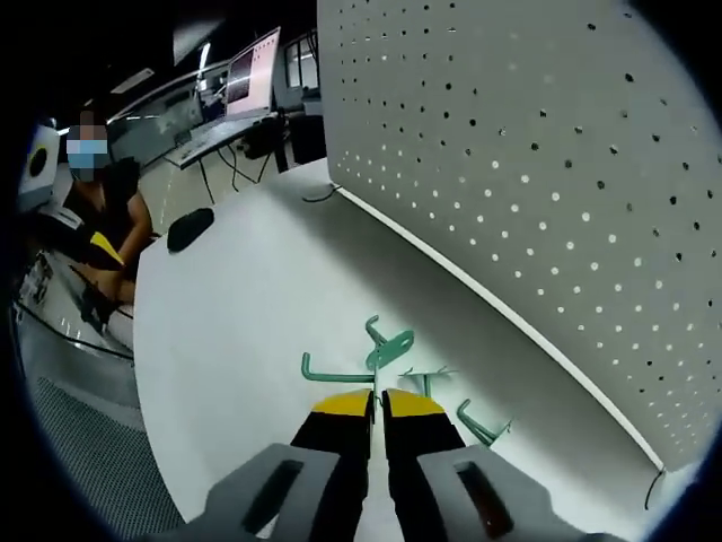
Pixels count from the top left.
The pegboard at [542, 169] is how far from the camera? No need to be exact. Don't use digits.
twelve centimetres
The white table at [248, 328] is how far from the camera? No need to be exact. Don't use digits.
twenty centimetres
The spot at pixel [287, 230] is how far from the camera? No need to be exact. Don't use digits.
thirty centimetres
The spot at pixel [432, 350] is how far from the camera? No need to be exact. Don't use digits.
nineteen centimetres
